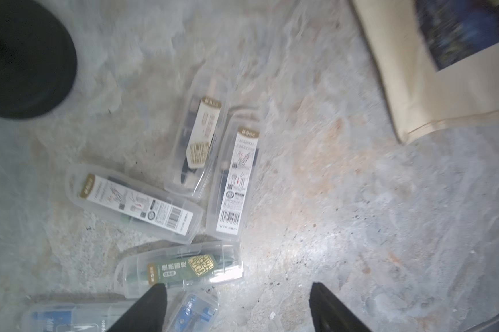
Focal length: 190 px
[INFO] Euclidean distance to the dark green label at pixel column 181, row 270 from fingertips (centimetres): 14.0
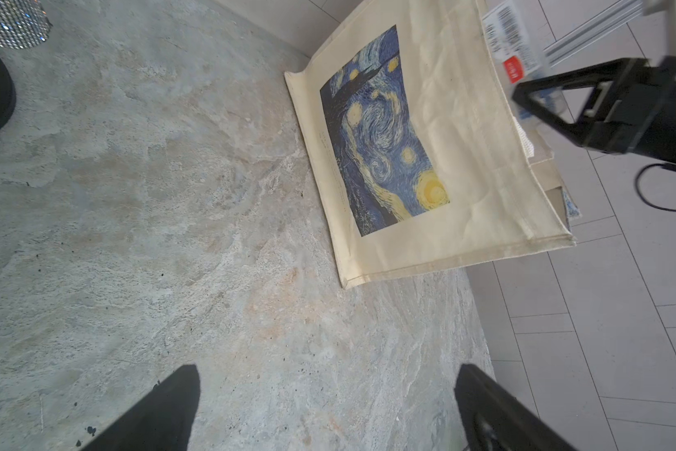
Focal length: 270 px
[INFO] Euclidean distance to the case at pixel column 506, row 40 from fingertips (centimetres): 36.9
